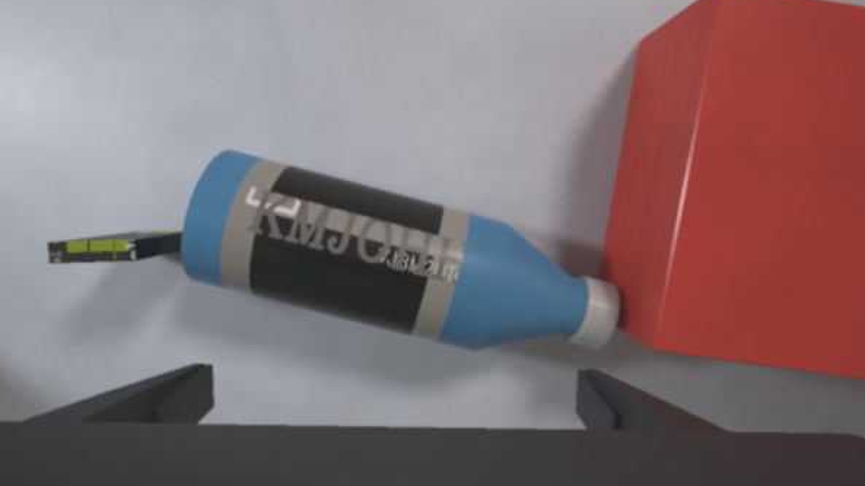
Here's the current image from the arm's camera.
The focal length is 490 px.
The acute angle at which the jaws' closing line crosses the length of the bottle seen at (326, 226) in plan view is 14°.
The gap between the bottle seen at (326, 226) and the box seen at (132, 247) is 14 mm.
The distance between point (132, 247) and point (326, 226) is 71 mm.
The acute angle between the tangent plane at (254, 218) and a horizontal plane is 13°.
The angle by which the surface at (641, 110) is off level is 90°.
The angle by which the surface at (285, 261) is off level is 13°.
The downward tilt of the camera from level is 84°.
